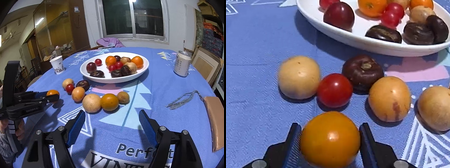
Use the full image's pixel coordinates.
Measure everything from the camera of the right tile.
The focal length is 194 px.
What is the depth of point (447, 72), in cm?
21.9
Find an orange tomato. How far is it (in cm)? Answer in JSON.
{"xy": [330, 140], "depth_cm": 10.0}
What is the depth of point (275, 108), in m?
0.17
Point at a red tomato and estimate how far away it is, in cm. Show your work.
Position in the image: (334, 90)
Edges: (319, 85), (351, 97)
Span in the image = sqrt((351 - 319)^2 + (97 - 85)^2) = 34 px
Physical span ≈ 2.9 cm
Depth = focal length * physical span / span in the image = 194 * 2.9 / 34 = 16.5 cm
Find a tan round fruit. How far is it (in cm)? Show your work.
Position in the image: (298, 77)
Edges: (299, 55), (299, 100)
Span in the image = 100 - 55 = 45 px
Physical span ≈ 4.1 cm
Depth = focal length * physical span / span in the image = 194 * 4.1 / 45 = 17.7 cm
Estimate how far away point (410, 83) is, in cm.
20.3
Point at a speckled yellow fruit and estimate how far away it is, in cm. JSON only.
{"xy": [389, 98], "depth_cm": 15.4}
